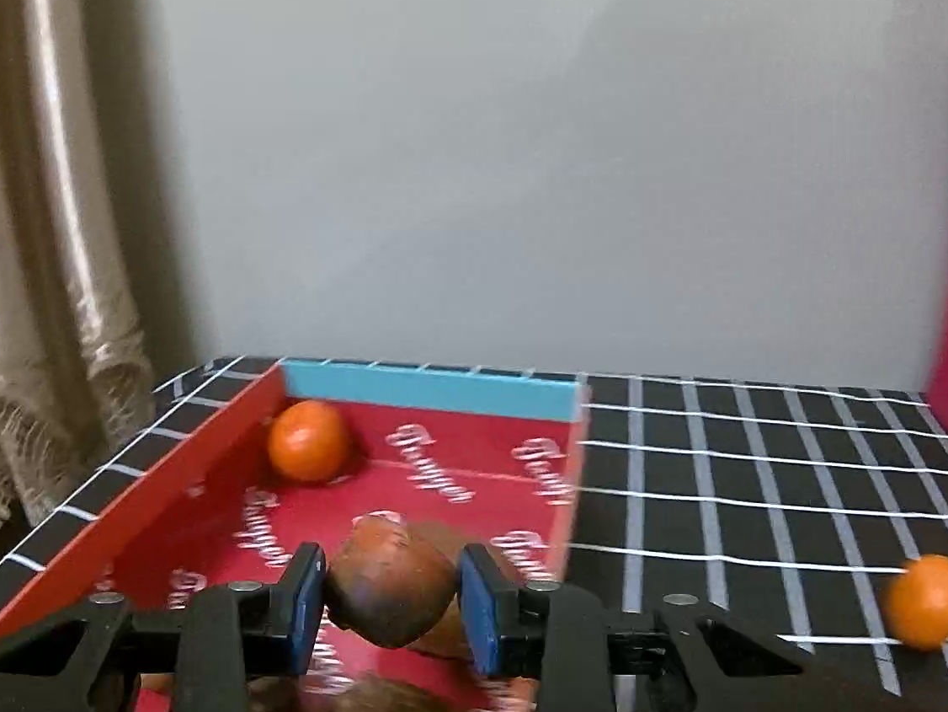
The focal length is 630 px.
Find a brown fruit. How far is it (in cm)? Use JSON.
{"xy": [391, 584], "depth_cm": 13.0}
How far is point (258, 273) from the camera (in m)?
0.541
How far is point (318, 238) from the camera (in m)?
0.506
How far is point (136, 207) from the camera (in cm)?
54.0
